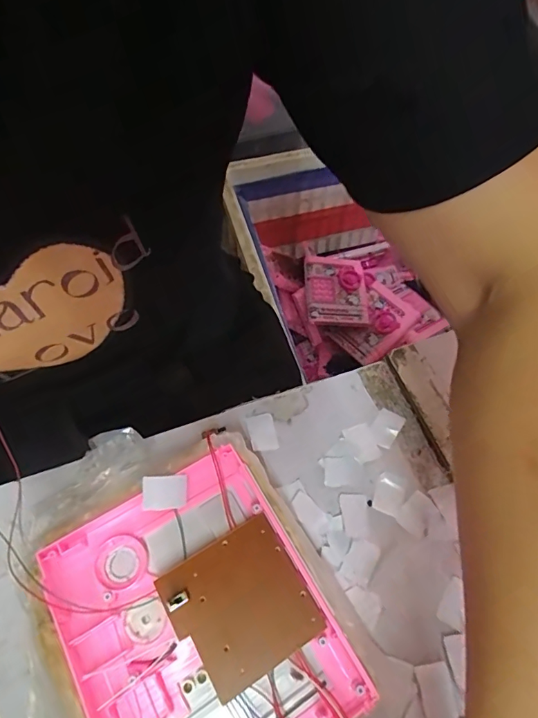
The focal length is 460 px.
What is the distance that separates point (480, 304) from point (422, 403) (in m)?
0.170

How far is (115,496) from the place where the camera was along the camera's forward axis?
0.294m

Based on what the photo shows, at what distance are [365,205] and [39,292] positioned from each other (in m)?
0.172

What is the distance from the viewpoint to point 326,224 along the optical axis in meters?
1.045

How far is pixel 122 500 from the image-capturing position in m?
0.294

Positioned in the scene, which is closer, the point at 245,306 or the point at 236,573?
the point at 236,573

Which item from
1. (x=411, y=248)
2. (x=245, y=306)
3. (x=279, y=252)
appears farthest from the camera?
(x=279, y=252)

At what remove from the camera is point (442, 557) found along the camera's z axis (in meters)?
0.311

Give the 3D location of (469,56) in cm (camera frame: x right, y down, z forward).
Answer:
(8.0, -12.1, 18.2)

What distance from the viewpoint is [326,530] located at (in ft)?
1.035

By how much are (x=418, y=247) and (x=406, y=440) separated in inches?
7.11

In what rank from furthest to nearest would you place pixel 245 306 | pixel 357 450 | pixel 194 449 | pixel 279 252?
pixel 279 252, pixel 245 306, pixel 357 450, pixel 194 449

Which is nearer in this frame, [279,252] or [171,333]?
[171,333]

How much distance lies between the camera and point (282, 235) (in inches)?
41.13

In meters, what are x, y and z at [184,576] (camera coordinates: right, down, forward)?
(-0.050, 0.127, 0.266)

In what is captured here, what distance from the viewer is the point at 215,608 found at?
0.261 metres

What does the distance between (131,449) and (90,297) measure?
0.387 ft

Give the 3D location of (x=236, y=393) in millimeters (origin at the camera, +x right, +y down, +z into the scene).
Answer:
(-30, 32, 423)

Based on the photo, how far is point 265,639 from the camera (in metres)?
0.255

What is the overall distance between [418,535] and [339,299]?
688 millimetres

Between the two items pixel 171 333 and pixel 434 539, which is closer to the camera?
pixel 434 539

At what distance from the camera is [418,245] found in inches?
8.73

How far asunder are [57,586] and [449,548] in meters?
0.252
